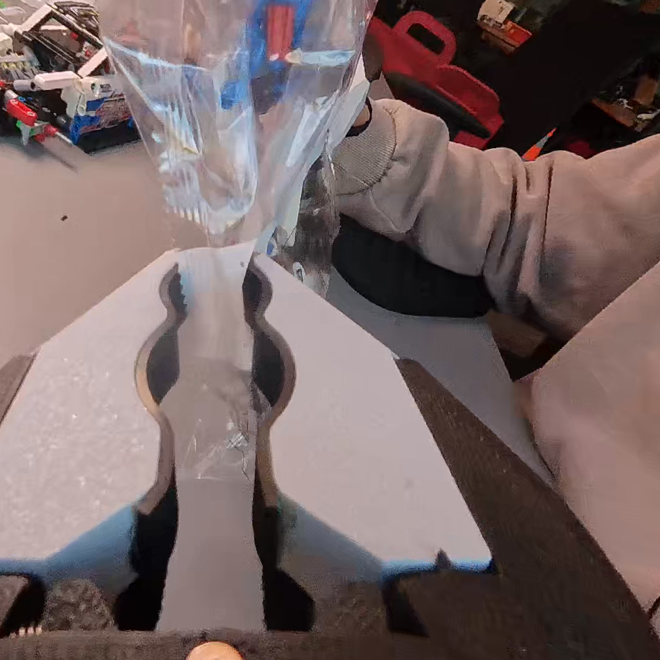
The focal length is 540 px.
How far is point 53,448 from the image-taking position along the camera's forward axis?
7.2 cm

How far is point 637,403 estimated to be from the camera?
1.290ft

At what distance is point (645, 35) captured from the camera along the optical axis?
116.1cm

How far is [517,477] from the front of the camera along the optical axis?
0.271 feet

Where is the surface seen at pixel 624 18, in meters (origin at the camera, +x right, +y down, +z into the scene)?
(0.578, -0.648, 1.247)

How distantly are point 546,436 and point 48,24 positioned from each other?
1.642 ft

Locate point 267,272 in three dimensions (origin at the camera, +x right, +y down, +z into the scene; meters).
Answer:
(-0.015, -0.013, 0.119)

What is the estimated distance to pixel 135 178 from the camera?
400 mm

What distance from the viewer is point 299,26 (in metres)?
0.112

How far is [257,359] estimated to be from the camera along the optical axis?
0.107 metres

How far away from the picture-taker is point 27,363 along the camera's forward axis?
8.5 centimetres

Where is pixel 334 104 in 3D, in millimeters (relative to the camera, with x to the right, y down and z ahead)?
(-1, -51, 123)

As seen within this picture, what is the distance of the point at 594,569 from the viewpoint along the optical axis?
73 mm
